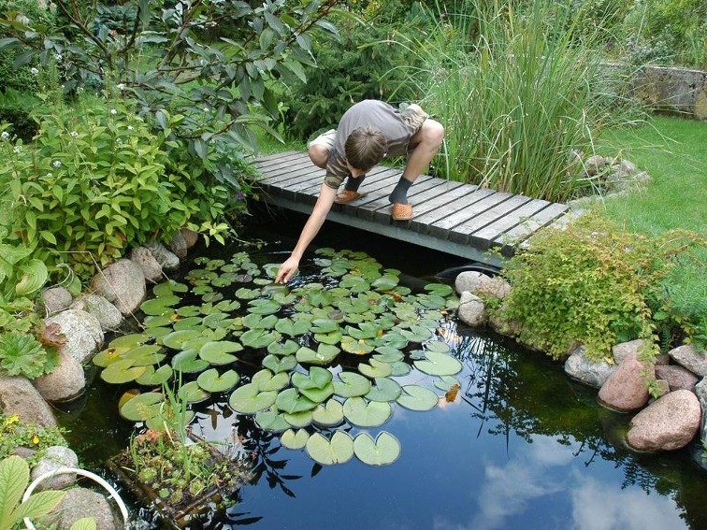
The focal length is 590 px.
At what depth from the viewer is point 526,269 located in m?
3.09

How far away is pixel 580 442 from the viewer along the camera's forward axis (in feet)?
8.49

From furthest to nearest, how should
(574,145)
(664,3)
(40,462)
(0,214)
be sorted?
1. (664,3)
2. (574,145)
3. (0,214)
4. (40,462)

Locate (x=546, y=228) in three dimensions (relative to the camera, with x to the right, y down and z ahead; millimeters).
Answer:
(1047, -198, 3220)

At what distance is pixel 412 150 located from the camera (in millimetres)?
3962

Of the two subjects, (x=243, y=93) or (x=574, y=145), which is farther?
(x=574, y=145)

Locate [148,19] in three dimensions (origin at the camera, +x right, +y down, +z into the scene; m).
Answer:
(-1.18, -1.41, 3.40)

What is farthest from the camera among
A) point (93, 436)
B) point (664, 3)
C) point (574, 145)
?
point (664, 3)

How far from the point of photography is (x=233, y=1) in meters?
3.61

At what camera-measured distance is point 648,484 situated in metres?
2.38

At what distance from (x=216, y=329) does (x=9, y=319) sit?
98 centimetres

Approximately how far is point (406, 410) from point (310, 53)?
6.89 feet

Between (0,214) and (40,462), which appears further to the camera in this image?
(0,214)

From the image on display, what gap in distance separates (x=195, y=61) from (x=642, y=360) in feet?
10.8

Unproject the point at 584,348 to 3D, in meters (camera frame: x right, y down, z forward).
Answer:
(1.14, 0.41, 2.93)

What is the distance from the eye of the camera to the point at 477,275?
3.61 meters

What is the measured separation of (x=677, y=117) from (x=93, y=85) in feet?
19.9

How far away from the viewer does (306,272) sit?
152 inches

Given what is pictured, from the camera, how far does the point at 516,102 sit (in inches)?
165

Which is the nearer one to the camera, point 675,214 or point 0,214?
point 0,214

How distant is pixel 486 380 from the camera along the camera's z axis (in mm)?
2979

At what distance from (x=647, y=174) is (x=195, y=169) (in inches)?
140

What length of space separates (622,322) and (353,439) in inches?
54.9
